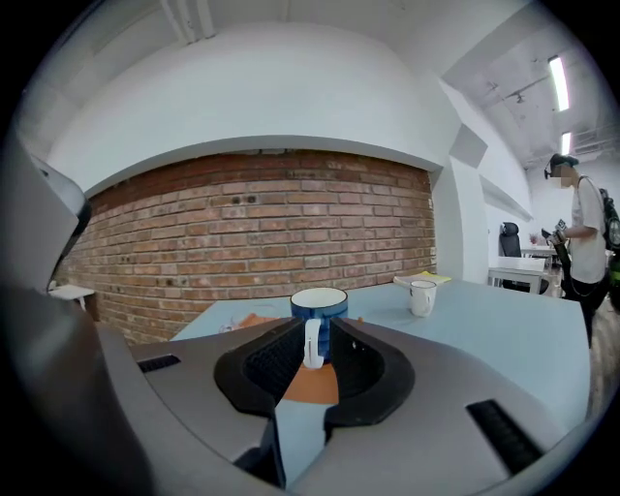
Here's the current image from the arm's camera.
what is distance between the surface at (325, 294) and the mug at pixel (319, 312)
Answer in inches.
2.1 in.
hey which is further back, the surface at (325, 294) or the mug at pixel (319, 312)
The surface at (325, 294).
Identify the one closer to the camera: the surface at (421, 170) or the surface at (436, 299).
The surface at (436, 299).
Find the distance between the surface at (368, 238) and the camera. Answer in inches.
27.2 in.
